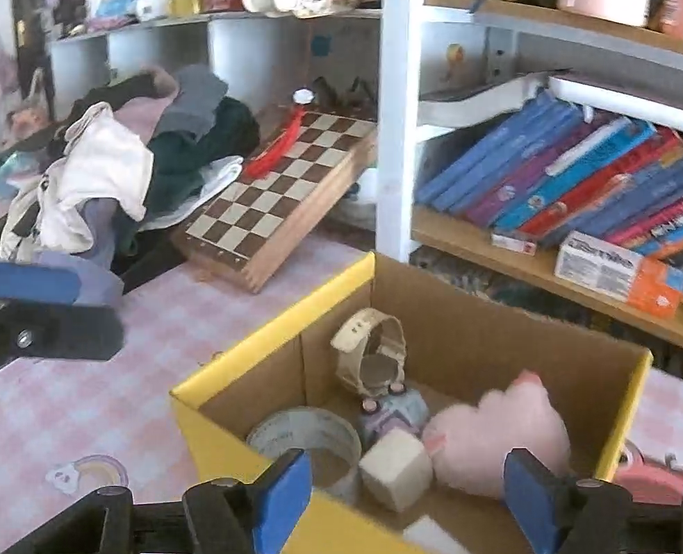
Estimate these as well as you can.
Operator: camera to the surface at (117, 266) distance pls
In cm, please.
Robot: Approx. 60.5 centimetres
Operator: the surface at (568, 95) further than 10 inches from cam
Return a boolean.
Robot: True
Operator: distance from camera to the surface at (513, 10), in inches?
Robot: Approx. 17.5 inches
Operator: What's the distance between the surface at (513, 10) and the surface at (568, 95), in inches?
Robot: Approx. 4.7 inches
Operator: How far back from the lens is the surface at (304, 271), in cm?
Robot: Approx. 63.2 centimetres
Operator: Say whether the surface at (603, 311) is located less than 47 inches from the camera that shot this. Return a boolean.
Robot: True
